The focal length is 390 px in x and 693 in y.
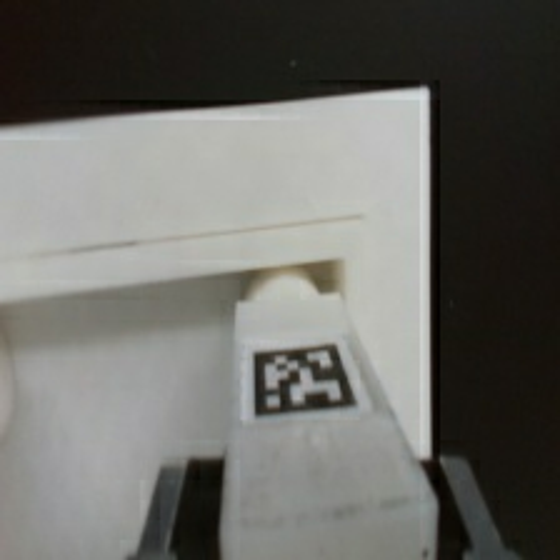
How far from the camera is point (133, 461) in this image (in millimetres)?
152

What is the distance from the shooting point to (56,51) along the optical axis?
13.7 cm

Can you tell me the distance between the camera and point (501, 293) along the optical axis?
0.157 metres

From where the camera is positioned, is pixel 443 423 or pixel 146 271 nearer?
pixel 146 271

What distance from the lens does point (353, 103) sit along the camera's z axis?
118 millimetres

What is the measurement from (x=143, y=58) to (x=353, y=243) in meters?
0.082

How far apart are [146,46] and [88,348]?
65 millimetres

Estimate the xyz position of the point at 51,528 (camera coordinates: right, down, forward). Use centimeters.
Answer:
(-8.9, 5.5, 15.2)

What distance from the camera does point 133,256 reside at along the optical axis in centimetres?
11.8

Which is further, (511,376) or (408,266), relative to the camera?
(511,376)

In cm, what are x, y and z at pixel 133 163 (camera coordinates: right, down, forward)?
(-4.4, -1.8, 11.6)

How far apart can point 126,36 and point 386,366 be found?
10.9 centimetres

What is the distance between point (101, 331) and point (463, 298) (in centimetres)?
13.9

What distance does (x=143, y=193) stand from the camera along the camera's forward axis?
11.7 centimetres

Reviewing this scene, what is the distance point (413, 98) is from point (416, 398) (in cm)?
5.3

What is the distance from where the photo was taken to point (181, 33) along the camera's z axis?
0.457ft

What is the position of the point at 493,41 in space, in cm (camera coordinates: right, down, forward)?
(7.8, -4.9, 14.7)

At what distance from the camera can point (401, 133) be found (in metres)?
0.120

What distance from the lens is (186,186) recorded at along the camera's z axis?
0.385 ft

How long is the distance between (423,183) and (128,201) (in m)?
0.089
